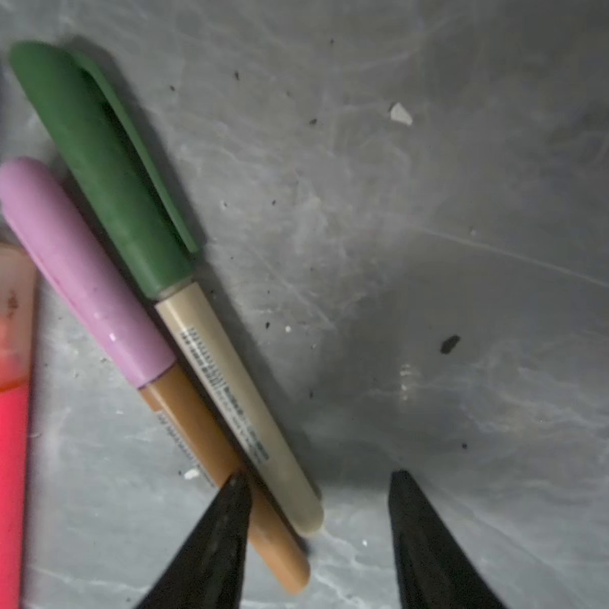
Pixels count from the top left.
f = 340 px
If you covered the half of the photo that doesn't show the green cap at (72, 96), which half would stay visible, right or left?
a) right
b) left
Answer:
b
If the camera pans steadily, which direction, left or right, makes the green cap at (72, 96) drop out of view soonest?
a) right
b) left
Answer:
a
